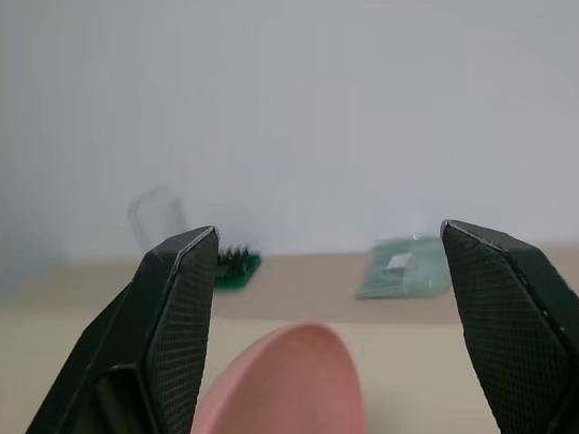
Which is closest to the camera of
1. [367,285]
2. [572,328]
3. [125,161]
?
[572,328]

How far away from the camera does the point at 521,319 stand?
0.067 meters

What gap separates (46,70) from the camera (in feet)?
2.546

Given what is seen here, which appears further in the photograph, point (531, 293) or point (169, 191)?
point (169, 191)

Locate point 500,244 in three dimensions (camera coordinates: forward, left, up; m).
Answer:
(0.077, -0.038, -0.005)

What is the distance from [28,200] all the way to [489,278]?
1009mm

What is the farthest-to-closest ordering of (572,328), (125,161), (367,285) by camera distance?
(125,161), (367,285), (572,328)

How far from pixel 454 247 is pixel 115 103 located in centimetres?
77.6

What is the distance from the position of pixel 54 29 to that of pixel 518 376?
0.902 m

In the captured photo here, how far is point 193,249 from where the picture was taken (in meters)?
0.080

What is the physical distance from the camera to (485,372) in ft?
0.263

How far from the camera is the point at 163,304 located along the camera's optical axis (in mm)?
65

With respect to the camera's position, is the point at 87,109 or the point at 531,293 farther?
the point at 87,109

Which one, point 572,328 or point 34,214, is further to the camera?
point 34,214

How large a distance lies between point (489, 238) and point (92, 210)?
883mm

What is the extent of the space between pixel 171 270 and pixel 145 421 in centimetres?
2.3

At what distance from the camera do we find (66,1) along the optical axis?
2.415 feet

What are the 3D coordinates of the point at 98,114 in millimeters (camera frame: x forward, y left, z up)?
(772, 348, 187)

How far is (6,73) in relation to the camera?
2.629 ft

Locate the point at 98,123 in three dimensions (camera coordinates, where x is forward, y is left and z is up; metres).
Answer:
(0.776, 0.350, 0.172)

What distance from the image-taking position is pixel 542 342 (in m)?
0.063

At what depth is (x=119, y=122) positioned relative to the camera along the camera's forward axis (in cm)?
76.4

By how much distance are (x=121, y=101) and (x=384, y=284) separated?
552mm
